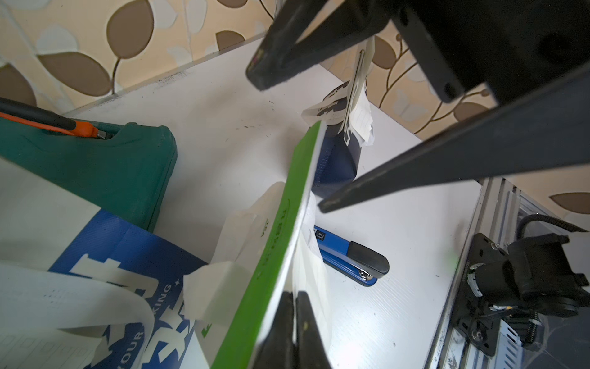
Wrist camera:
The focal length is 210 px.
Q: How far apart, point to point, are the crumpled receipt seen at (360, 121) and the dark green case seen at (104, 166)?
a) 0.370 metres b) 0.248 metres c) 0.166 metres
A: a) 0.370 metres
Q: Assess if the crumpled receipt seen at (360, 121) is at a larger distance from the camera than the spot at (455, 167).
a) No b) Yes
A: b) Yes
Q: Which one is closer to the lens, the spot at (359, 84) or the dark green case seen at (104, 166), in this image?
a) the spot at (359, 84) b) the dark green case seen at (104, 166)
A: a) the spot at (359, 84)
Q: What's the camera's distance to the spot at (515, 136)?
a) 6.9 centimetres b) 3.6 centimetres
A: a) 6.9 centimetres
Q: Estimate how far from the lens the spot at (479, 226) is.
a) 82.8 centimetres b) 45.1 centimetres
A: b) 45.1 centimetres
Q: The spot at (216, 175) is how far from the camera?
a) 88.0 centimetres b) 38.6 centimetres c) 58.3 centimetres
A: b) 38.6 centimetres
